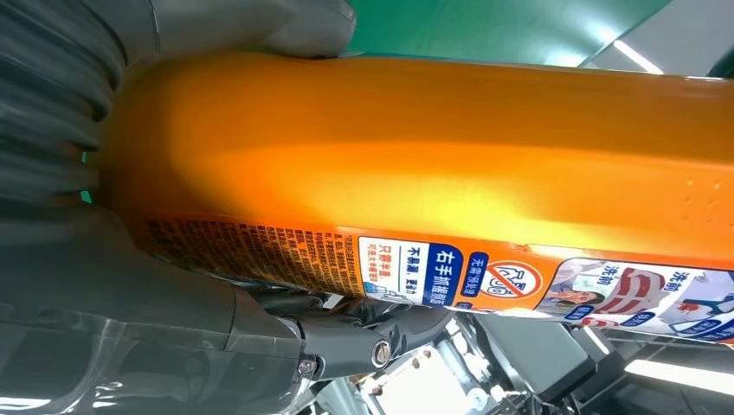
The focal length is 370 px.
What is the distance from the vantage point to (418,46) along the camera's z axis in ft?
1.460

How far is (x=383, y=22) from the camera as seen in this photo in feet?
1.259
